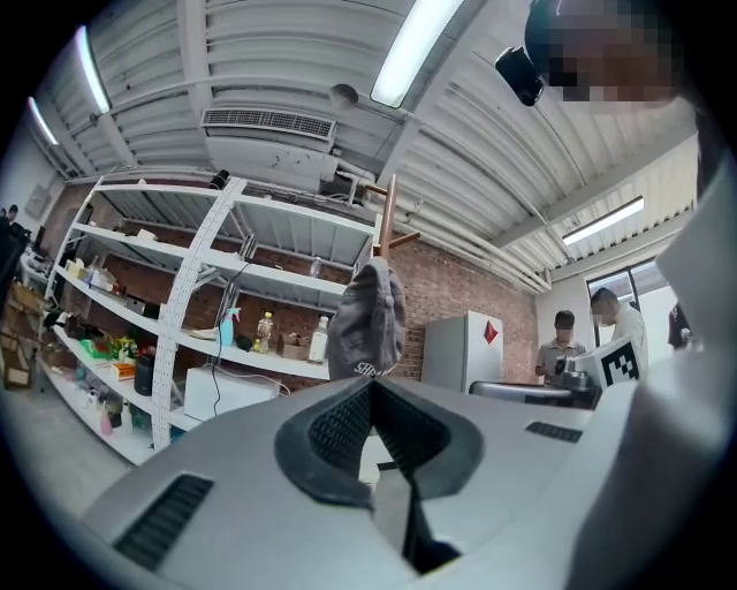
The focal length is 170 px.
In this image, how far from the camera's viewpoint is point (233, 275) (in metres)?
0.897

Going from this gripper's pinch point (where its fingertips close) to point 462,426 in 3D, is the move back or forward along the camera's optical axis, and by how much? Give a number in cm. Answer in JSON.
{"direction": "back", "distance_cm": 5.6}

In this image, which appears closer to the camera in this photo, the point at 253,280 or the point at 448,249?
the point at 253,280

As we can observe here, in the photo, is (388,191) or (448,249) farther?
(448,249)

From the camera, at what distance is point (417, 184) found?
1.719 meters

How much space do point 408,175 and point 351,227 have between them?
116.9 centimetres

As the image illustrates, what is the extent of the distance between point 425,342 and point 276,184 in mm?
2197

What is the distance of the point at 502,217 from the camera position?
1.825 metres

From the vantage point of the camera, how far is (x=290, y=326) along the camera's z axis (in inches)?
53.72

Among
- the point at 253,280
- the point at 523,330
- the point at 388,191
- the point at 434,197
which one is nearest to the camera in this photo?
the point at 388,191

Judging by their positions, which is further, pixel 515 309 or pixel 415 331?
pixel 515 309

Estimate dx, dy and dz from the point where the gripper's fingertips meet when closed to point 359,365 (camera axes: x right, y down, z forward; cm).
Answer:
(-2.2, 6.1, 14.8)

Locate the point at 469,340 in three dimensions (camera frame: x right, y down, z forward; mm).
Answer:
(736, 353, 1154)

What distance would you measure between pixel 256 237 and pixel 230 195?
0.517 meters

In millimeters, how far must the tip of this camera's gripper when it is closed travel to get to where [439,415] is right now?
54

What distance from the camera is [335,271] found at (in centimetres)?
160.0

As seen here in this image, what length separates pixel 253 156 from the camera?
1.183 meters

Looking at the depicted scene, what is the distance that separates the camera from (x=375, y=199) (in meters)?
1.697

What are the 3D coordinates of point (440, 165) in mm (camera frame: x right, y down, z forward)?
(706, -1262, 1427)

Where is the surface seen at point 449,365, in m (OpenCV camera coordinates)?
(0.636, 0.580, 1.244)

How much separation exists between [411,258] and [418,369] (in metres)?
1.206

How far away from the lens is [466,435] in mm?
50

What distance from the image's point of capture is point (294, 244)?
1.319 m

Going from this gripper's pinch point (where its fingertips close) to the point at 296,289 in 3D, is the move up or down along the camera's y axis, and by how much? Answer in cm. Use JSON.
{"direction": "up", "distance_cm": 7.1}

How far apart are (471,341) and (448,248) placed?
4.519 feet

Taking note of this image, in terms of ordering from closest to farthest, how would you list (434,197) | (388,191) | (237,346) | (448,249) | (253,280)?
(388,191) < (237,346) < (253,280) < (434,197) < (448,249)

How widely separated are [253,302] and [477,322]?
1825 mm
